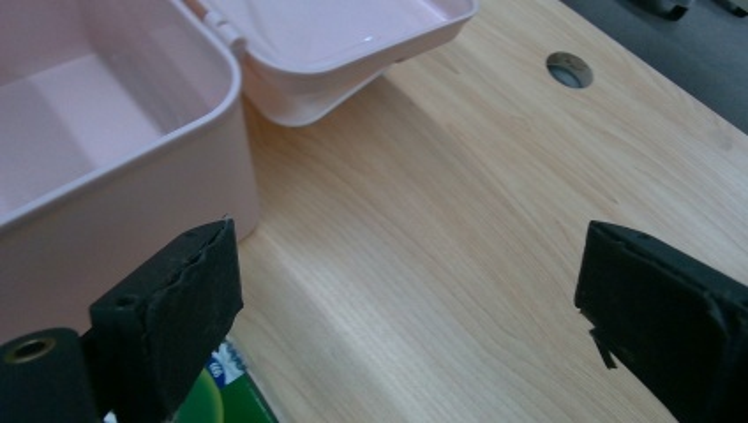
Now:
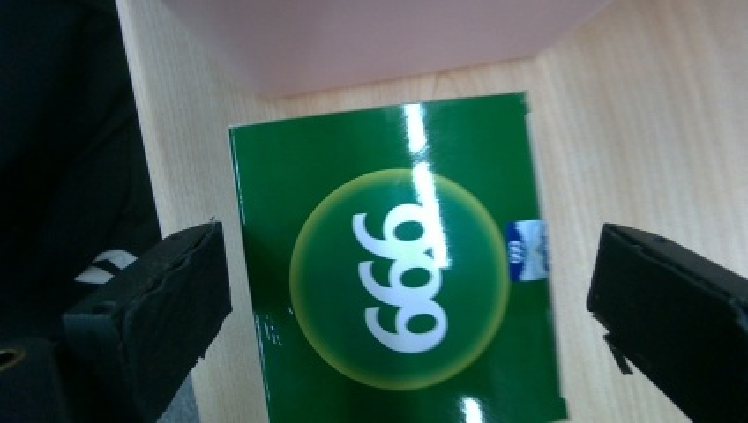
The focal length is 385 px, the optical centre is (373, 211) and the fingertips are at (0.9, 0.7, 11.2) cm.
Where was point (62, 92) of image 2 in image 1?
out of view
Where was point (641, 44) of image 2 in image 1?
[327, 201]
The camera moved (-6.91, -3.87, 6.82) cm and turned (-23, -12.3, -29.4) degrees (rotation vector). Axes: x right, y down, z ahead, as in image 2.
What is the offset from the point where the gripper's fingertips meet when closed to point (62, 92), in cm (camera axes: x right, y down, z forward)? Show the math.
Same point in image 1: out of view, so can't triangulate
Depth ≈ 18.3 cm
Right of the camera = (x − centre x) × depth ÷ focal length = (62 − 373) × 18.3 ÷ 385 = -14.8 cm
Down from the camera = (y − centre y) × depth ÷ focal length = (92 − 211) × 18.3 ÷ 385 = -5.7 cm
Offset = (right, down, depth) − fingertips = (-14.8, -5.7, 18.3) − (0.9, 0.7, 11.2) = (-15.7, -6.4, 7.1) cm
Would closing now pinch that exact spot? no
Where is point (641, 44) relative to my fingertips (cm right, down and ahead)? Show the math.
Same point in image 1: (327, 201)
Lens distortion: small
With the camera's turn undone = (327, 201) rotated by (23, 12.3, 29.4) degrees = (461, 40)
Parallax in x = 461 − 641 = -180 px
Pixels from centre = 461 − 373 = 88 px
Depth = (focal length × move right − pixels from centre × move ahead) ÷ parallax = (385 × (-6.91) − 88 × 6.82) ÷ (-180) = (-2660.35 − 600.16) ÷ (-180) = -3260.51 ÷ (-180) = 18.1 cm
Right of the camera = (x − centre x) × depth ÷ focal length = (641 − 373) × 18.1 ÷ 385 = 12.6 cm
Down from the camera = (y − centre y) × depth ÷ focal length = (44 − 211) × 18.1 ÷ 385 = -7.9 cm
Offset = (right, down, depth) − fingertips = (12.6, -7.9, 18.1) − (0.9, 0.7, 11.2) = (11.7, -8.6, 6.9) cm
Would closing now pinch that exact spot? no
